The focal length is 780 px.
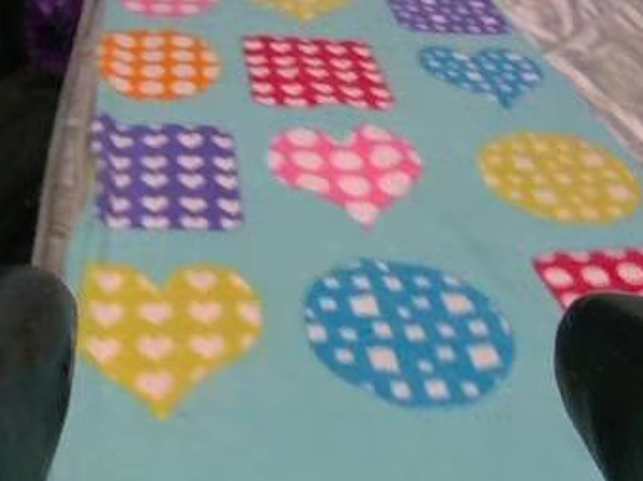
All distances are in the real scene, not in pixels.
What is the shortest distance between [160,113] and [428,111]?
0.807 feet

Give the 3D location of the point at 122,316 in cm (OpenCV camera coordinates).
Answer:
(-12.3, 4.7, 47.0)

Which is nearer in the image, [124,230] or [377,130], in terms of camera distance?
[124,230]

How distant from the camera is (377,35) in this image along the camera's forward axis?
33.24 inches

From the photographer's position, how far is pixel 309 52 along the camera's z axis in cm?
79.1

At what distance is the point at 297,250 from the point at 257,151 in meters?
0.13

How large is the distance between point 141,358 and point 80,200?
0.539ft

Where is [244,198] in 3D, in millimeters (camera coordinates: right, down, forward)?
(-59, -31, 586)

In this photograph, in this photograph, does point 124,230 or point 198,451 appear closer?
point 198,451

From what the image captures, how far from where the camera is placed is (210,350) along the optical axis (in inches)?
17.97

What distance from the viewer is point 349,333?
48.3 centimetres

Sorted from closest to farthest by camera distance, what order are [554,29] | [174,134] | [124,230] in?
[124,230] < [174,134] < [554,29]

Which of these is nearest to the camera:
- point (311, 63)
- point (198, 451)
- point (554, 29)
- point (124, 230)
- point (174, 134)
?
point (198, 451)

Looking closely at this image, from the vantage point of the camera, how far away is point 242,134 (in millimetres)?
658

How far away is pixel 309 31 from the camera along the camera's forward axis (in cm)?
83.1

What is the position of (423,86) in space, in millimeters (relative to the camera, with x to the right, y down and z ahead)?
(98, -150, 766)

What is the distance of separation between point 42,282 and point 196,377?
1.173 feet

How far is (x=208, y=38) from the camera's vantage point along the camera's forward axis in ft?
2.57

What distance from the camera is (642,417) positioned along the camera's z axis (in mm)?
85

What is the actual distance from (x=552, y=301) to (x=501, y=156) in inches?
7.29

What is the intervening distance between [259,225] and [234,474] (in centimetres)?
21.6

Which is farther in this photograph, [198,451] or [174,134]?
[174,134]

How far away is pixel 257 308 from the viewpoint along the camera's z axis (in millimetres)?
491
